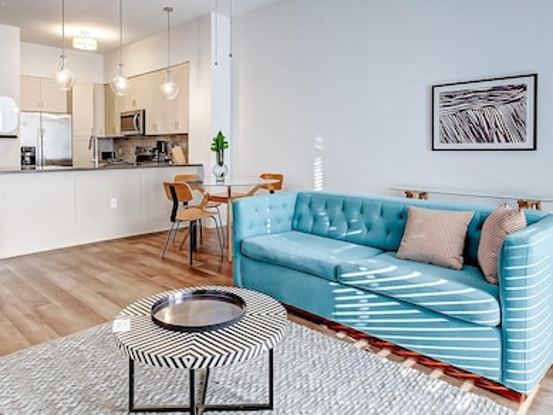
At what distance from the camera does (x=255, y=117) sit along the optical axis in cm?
581

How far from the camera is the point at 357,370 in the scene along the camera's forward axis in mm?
2309

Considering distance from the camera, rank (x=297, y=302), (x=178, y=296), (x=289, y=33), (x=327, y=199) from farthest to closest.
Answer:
1. (x=289, y=33)
2. (x=327, y=199)
3. (x=297, y=302)
4. (x=178, y=296)

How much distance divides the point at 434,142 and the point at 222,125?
120 inches

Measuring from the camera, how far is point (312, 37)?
5008 millimetres

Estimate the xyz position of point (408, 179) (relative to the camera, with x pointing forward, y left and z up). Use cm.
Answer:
(433, -132, 29)

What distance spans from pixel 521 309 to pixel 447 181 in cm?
221

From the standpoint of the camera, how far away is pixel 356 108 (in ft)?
15.3

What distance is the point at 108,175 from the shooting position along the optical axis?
5.21 meters

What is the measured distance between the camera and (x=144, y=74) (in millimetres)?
7100

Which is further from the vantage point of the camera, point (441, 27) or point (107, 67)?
point (107, 67)

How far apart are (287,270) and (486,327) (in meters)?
1.26

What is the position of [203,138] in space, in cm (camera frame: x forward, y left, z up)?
(603, 105, 101)

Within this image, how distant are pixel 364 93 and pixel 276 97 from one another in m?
1.34

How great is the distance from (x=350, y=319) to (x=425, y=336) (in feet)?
1.52

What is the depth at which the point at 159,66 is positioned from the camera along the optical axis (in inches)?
266

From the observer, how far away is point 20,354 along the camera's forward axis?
2.40 meters

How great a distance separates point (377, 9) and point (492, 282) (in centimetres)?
322

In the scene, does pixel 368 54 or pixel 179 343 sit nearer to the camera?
pixel 179 343

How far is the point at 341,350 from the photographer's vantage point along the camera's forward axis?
252 cm

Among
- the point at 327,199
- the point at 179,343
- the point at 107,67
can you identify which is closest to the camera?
the point at 179,343

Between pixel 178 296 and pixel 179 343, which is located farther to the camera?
pixel 178 296

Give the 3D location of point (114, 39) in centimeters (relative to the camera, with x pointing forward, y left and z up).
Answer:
(699, 280, 291)
